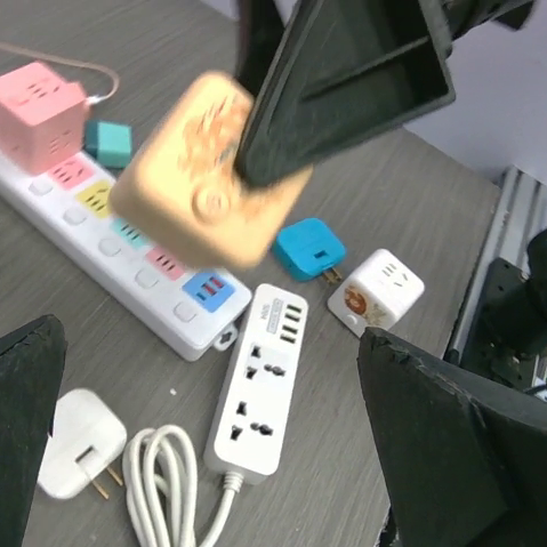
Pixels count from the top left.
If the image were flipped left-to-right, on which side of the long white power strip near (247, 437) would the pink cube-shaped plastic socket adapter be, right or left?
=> Right
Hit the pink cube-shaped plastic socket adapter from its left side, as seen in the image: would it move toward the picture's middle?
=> Yes
